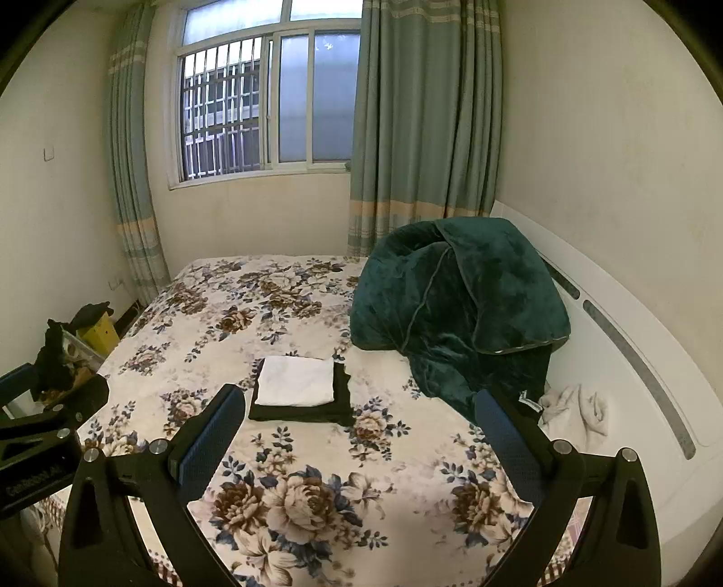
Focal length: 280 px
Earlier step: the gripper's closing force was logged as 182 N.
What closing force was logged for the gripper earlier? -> 182 N
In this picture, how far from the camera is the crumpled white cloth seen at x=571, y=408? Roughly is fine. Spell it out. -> Five hundred sixty-five millimetres
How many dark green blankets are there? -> There is one dark green blanket.
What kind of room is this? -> A bedroom
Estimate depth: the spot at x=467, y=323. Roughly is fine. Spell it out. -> Eight hundred ninety-three millimetres
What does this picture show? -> It shows two black robot grippers in front of a bed with a floral sheet, with folded cloths and a bunched-up dark green blanket on it, near a curtained window.
